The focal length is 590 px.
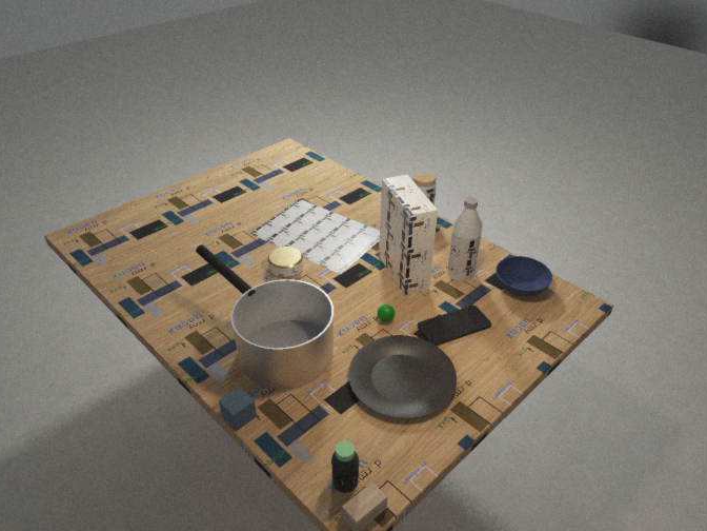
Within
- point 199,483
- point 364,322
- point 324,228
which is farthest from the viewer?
point 199,483

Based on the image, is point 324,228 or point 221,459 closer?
point 324,228

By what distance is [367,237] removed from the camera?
1.559 metres

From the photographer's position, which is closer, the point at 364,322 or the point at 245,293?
the point at 245,293

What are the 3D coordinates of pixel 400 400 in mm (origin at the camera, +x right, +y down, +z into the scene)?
(89, 258, 1131)

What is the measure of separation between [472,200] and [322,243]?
16.51 inches

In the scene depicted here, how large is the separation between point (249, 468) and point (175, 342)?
66.4 cm

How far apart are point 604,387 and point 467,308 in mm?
943

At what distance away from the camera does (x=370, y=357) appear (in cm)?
121.1

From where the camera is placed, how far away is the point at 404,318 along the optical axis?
1.316 meters

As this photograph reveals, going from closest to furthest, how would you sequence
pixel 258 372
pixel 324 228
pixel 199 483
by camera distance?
pixel 258 372 < pixel 324 228 < pixel 199 483

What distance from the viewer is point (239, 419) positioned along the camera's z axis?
1071 mm

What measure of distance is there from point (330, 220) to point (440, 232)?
11.73 inches

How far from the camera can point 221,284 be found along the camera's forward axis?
4.613 feet

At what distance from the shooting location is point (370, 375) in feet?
3.872

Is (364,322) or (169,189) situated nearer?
(364,322)

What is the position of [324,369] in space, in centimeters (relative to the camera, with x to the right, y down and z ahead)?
(-5.8, 20.7, 118.7)

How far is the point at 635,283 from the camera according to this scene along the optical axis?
95.39 inches

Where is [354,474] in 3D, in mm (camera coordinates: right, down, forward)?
(1, 339, 962)

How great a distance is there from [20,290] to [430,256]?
184.0 cm

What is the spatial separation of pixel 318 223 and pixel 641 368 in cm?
128.0

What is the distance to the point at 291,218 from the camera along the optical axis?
162.8cm

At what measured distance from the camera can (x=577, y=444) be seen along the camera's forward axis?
181.9cm
